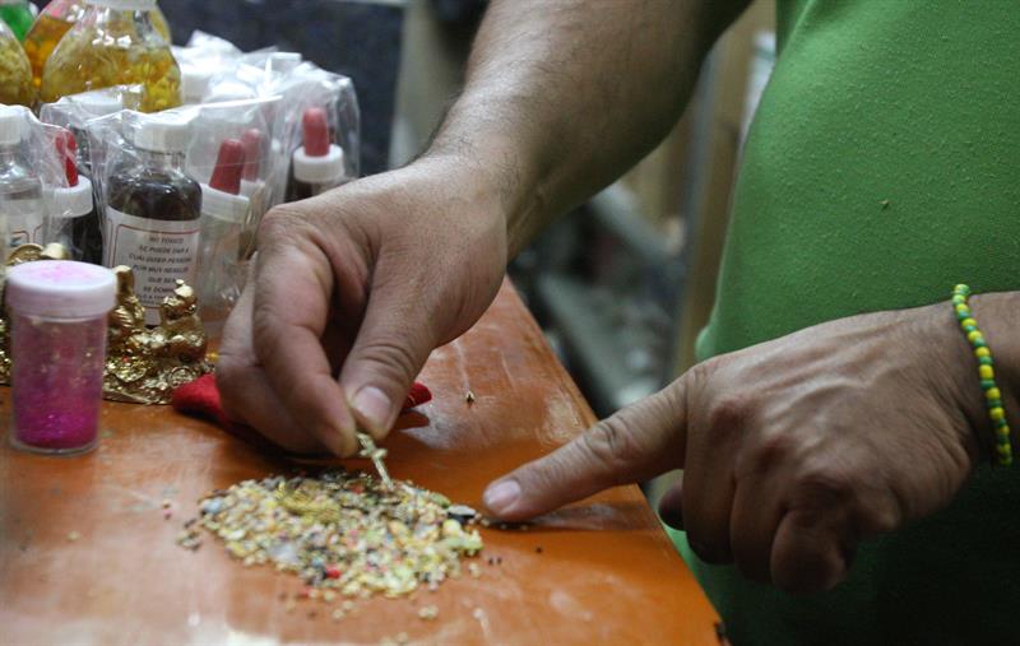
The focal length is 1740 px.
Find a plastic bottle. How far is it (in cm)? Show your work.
Position in the image: (154, 212)
Edges: (152, 324), (157, 115)
Span in the image = √((157 − 152)² + (324 − 115)²) = 209 px
True span ≈ 8.9 cm
Distance = focal length × true span / span in the image = 1740 × 8.9 / 209 = 74.1 cm
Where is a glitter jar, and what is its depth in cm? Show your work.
Position in the image: (58, 352)
Edges: (55, 451), (60, 260)
Span in the image = √((60 − 55)² + (451 − 260)²) = 191 px
True span ≈ 7.2 cm
Distance = focal length × true span / span in the image = 1740 × 7.2 / 191 = 65.6 cm
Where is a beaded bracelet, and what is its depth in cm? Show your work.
Position in the image: (984, 375)
Edges: (959, 286), (1010, 464)
Span in the image = √((1010 − 959)² + (464 − 286)²) = 185 px
True span ≈ 7.0 cm
Distance = focal length × true span / span in the image = 1740 × 7.0 / 185 = 65.8 cm
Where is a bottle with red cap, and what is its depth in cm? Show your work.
Position in the image: (221, 236)
Edges: (213, 338), (231, 139)
Span in the image = √((231 − 213)² + (338 − 139)²) = 200 px
True span ≈ 9.2 cm
Distance = focal length × true span / span in the image = 1740 × 9.2 / 200 = 80.0 cm
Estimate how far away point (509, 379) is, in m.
0.790
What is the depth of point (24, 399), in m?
0.665
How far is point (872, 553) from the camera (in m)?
0.747
